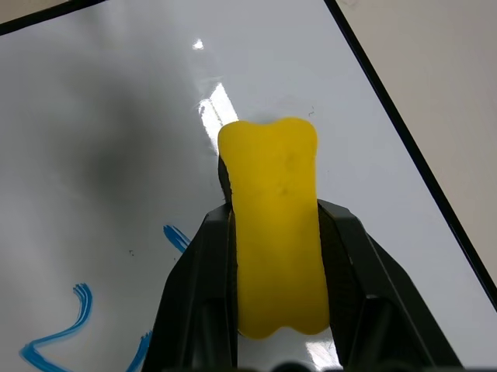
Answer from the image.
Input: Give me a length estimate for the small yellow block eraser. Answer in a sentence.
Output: It's 6.0 centimetres long.
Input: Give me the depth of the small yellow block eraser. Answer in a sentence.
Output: It's 9.4 centimetres away.
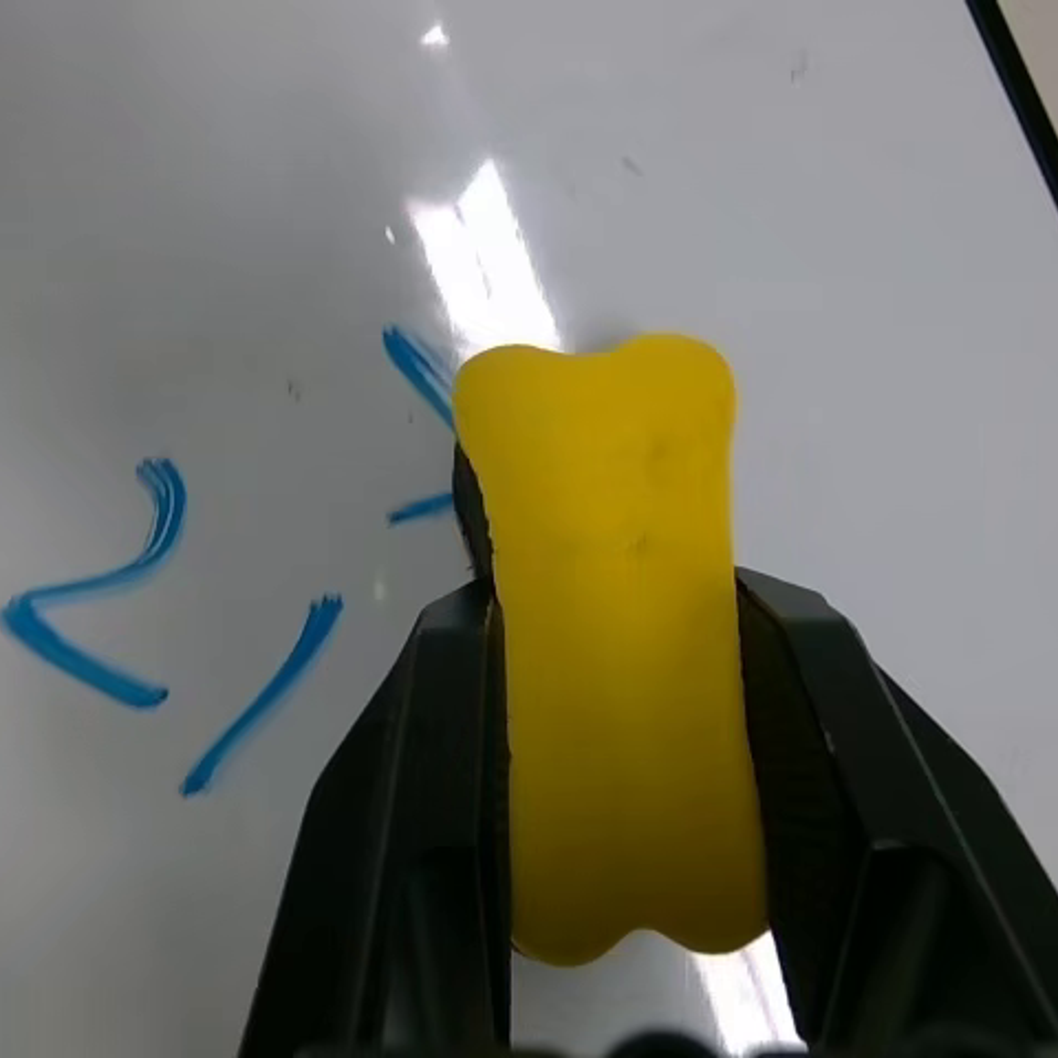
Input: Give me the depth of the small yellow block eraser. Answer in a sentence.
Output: It's 9.0 centimetres away.
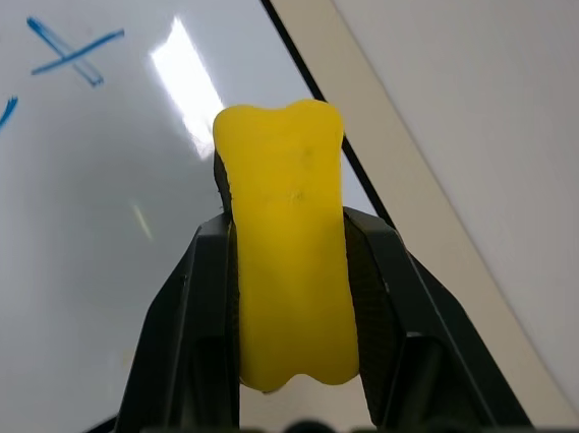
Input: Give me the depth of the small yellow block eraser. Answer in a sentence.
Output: It's 9.1 centimetres away.
